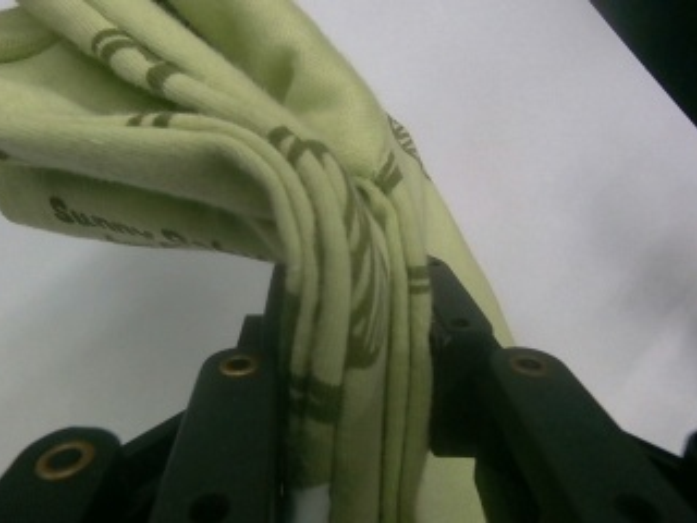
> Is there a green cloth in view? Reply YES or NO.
YES.
